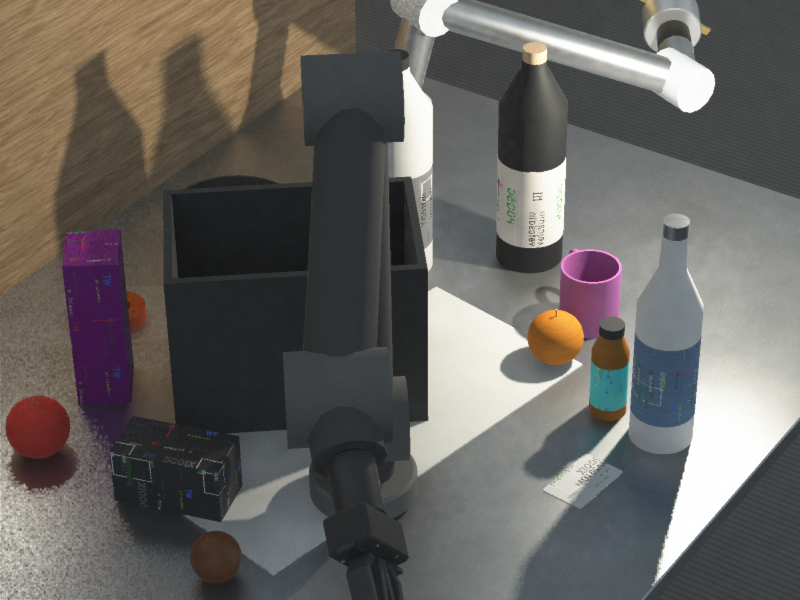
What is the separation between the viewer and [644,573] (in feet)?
7.916

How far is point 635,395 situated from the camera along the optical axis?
2.561 m

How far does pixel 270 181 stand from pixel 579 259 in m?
0.449

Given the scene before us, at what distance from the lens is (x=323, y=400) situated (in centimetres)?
210.4

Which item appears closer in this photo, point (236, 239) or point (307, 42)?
point (236, 239)

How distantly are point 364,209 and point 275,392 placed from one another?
457 millimetres

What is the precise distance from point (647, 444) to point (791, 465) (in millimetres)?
1394

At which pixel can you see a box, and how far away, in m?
[98, 316], 2.597 m

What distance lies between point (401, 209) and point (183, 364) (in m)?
0.340

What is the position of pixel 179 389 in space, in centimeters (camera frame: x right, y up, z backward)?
(-25.8, -10.5, -257.5)

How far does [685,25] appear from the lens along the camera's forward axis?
120.84 inches

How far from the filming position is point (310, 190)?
265.8cm

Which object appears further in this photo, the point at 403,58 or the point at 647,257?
the point at 647,257

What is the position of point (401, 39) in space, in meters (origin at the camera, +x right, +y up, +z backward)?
(0.002, 0.352, -2.978)

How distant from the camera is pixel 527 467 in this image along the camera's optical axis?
2564 millimetres

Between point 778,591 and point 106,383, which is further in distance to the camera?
point 778,591

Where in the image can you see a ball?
(215, 556)

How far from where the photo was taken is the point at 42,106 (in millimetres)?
2812

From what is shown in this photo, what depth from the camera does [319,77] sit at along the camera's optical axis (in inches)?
87.78
